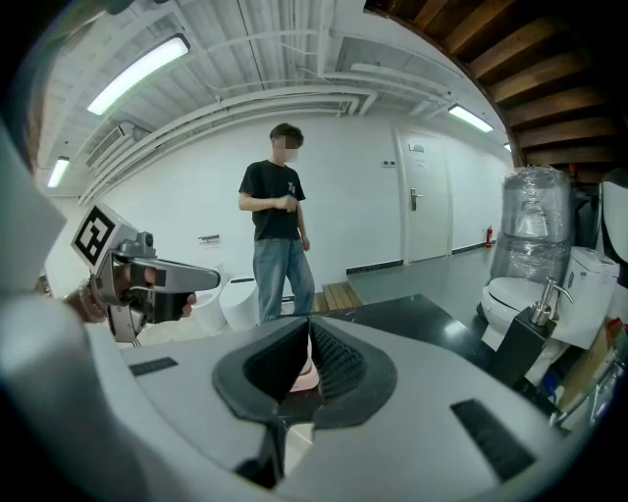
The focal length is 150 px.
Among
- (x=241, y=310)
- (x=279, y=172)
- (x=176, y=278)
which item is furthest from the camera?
(x=241, y=310)

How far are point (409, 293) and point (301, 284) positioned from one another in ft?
3.671

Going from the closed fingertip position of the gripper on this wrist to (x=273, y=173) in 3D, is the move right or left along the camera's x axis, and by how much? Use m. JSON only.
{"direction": "left", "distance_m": 0.268}

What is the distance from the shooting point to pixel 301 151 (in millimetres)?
1683

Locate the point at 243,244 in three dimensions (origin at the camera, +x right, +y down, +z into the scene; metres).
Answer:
(-0.905, -0.004, 1.848)

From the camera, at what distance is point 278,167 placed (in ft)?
3.217

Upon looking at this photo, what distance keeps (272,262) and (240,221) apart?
3.655 ft

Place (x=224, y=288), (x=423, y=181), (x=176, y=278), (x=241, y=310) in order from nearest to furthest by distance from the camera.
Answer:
(x=176, y=278), (x=241, y=310), (x=224, y=288), (x=423, y=181)

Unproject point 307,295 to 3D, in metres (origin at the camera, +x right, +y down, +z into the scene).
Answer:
(-0.042, 0.429, 1.213)

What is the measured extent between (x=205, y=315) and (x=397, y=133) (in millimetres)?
3417

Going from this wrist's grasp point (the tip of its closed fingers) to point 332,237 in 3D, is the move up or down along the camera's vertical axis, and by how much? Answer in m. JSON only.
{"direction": "up", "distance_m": 0.147}

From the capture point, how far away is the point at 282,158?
0.945 metres

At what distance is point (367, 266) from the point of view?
200.2 cm

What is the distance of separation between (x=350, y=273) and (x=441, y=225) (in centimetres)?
170.7

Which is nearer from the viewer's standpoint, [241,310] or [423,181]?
[241,310]

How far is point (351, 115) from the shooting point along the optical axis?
1.615 meters

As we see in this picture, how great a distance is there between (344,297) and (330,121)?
2.255 meters

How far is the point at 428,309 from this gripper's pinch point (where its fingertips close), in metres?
0.422

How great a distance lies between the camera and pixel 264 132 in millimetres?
1604

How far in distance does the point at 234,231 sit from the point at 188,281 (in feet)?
6.242

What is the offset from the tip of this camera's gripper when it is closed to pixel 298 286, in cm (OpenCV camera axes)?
(-10.7, 29.3, 108.6)

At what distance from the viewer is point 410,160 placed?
176.5 centimetres

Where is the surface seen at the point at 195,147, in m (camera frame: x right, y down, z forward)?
(-1.673, -1.397, 1.560)

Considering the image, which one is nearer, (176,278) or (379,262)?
(176,278)

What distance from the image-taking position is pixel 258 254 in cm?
98.8

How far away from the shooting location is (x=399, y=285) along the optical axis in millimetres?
1523

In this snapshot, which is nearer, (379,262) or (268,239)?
(268,239)
